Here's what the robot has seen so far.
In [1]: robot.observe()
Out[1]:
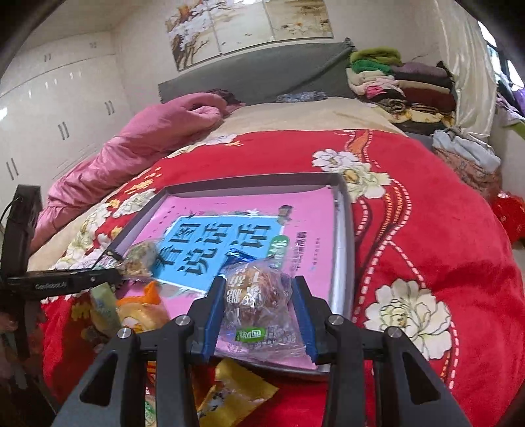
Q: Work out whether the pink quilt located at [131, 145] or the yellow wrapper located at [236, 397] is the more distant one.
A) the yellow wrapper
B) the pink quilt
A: B
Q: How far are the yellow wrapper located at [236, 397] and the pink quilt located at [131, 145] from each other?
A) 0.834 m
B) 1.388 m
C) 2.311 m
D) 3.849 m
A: A
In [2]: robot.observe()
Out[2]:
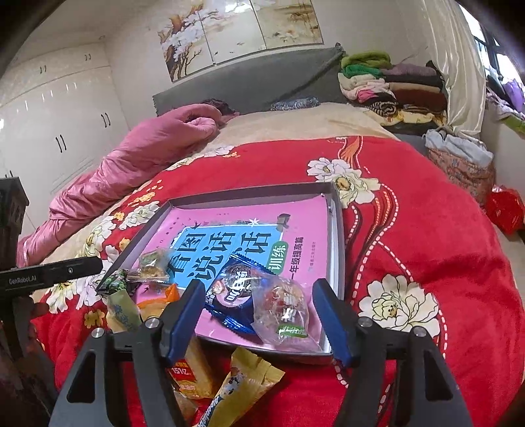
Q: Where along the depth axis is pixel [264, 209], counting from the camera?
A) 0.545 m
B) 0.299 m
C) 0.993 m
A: B
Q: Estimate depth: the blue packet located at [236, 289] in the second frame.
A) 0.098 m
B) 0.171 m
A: B
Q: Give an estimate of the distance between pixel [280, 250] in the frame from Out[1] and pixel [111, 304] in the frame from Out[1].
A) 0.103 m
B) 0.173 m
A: B
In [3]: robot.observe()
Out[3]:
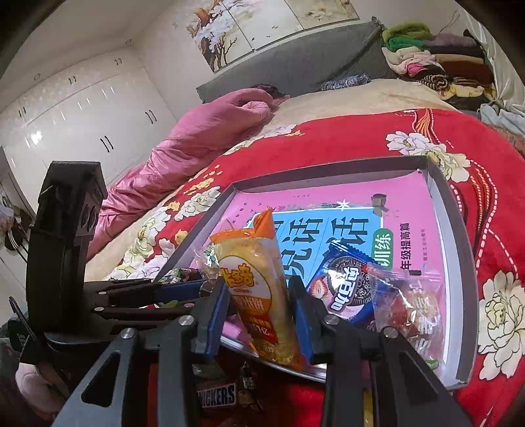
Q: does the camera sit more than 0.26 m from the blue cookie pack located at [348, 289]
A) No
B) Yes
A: A
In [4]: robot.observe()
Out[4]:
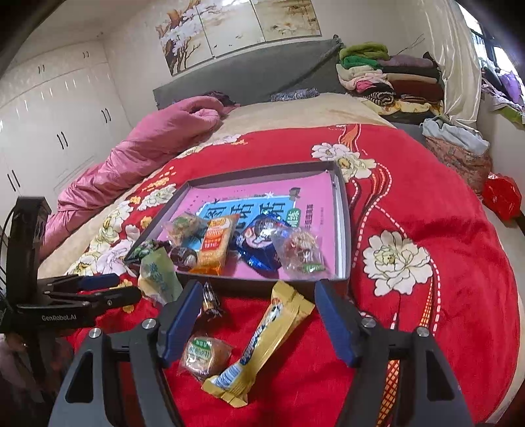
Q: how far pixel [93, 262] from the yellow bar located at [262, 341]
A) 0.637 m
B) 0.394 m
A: B
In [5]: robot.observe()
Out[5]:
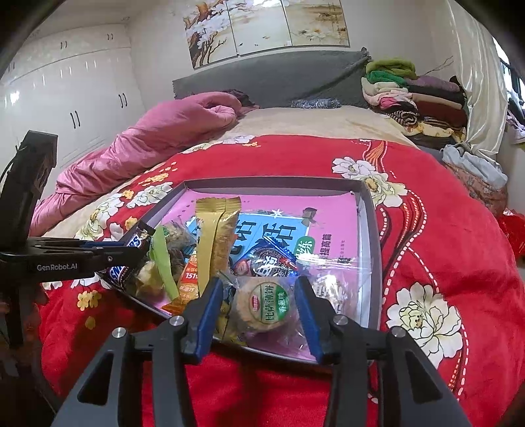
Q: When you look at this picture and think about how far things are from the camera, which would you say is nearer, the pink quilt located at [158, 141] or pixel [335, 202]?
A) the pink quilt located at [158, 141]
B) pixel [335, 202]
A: B
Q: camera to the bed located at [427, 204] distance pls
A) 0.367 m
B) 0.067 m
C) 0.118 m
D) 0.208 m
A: D
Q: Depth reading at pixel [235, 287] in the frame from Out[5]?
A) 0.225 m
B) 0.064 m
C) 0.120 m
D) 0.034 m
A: C
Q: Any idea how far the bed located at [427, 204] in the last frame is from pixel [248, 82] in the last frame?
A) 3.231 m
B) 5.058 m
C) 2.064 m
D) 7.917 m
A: C
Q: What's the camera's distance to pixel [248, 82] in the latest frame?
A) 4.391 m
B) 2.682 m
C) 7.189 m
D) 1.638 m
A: D
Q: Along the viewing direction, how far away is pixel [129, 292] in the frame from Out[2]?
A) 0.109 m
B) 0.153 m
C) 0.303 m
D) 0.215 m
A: D
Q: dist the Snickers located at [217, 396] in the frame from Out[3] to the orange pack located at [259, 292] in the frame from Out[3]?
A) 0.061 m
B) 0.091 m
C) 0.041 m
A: B
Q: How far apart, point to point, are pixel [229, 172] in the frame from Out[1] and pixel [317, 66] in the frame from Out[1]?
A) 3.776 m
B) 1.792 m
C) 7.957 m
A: B
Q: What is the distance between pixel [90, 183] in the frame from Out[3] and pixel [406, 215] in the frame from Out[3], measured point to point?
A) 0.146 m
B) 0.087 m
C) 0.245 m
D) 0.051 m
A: C
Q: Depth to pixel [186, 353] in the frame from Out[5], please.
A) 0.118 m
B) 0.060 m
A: B
